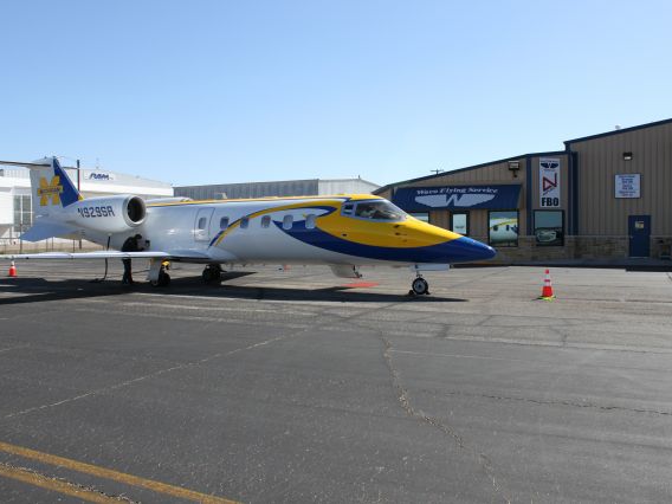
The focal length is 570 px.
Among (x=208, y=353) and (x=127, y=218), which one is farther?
(x=127, y=218)

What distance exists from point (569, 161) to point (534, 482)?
100ft

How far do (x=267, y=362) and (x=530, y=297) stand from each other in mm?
9105

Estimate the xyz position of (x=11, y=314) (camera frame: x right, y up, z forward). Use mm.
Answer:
(-6988, -1337, 12402)

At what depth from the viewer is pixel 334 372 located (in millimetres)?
7067

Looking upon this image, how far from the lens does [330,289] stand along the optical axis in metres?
16.6

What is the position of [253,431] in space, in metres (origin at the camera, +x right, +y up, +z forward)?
(-0.73, -1.58, 5.08)

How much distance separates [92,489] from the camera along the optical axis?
3989mm

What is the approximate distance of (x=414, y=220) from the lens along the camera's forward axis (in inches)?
578

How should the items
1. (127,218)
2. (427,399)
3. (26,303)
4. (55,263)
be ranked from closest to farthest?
(427,399) → (26,303) → (127,218) → (55,263)

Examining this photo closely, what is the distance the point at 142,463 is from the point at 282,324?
6224 mm

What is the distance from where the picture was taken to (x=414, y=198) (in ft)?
112

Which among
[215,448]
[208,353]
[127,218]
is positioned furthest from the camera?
[127,218]

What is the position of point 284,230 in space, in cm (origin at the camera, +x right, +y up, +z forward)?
(-146, 62, 1631)

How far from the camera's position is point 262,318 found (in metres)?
11.4

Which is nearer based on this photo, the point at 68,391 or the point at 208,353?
the point at 68,391

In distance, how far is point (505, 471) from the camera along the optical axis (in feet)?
13.8

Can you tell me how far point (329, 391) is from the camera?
20.6 ft

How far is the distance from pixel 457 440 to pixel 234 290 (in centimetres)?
1258

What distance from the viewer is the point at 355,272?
16.0 meters

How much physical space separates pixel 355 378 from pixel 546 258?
27806mm

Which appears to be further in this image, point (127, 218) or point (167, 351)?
point (127, 218)

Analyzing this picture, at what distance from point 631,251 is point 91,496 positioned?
3250 centimetres
